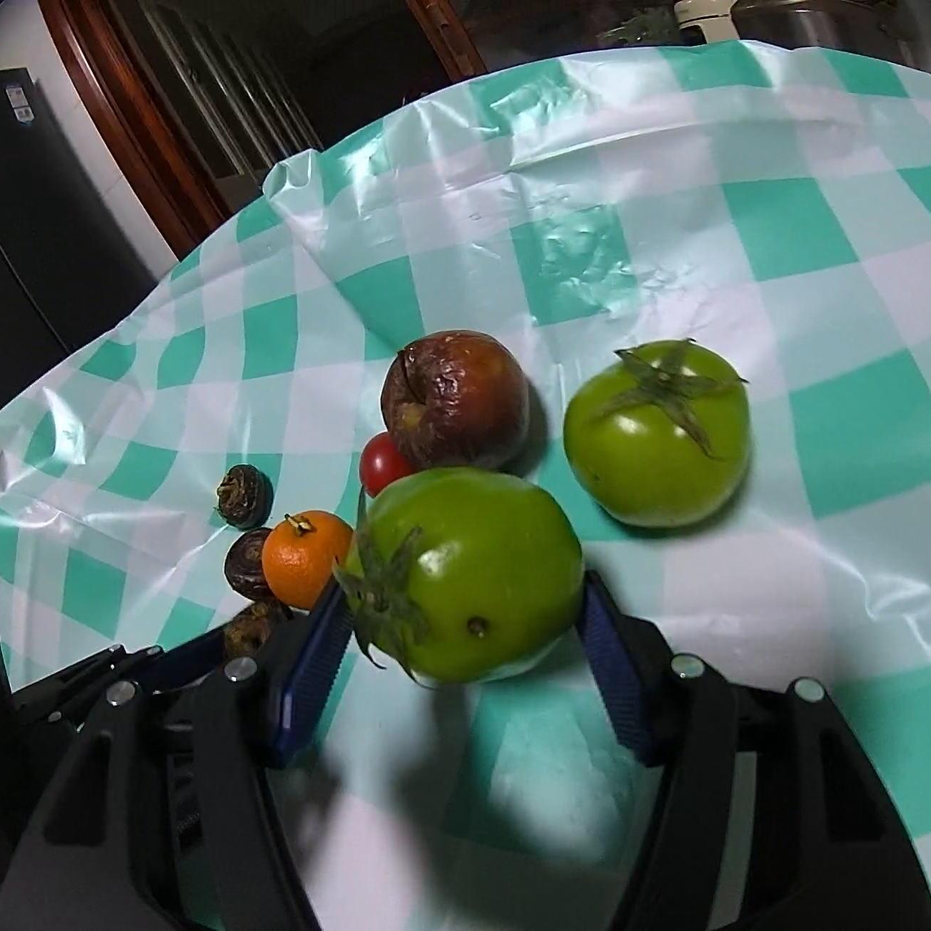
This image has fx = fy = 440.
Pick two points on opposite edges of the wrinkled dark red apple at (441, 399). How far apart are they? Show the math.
Real span ~ 6.4 cm
Edge pixels: (379, 401), (530, 398)
Apparent span = sqrt((530 - 379)**2 + (401 - 398)**2) = 151 px
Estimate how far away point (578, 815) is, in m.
0.091
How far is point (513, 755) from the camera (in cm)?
11.1
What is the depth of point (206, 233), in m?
0.801
